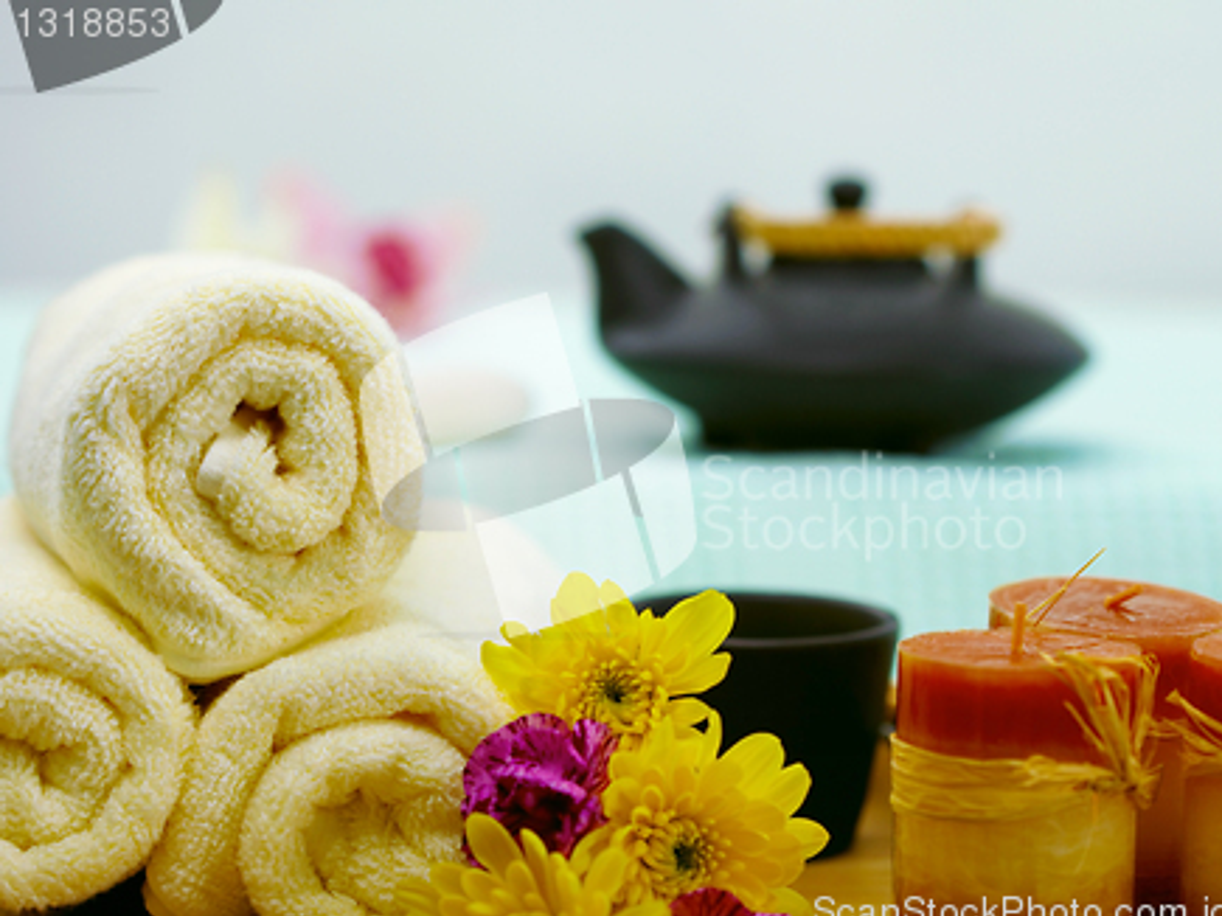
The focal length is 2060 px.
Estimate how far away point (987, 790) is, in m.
0.41
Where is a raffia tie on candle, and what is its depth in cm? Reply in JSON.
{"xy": [1040, 774], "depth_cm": 40.9}
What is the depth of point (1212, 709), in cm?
41.9
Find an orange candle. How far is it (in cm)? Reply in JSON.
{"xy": [1170, 650], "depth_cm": 44.3}
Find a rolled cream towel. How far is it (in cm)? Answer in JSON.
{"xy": [335, 765], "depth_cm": 41.7}
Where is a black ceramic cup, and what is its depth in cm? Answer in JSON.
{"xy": [810, 692], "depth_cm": 47.6}
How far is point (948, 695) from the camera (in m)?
0.42
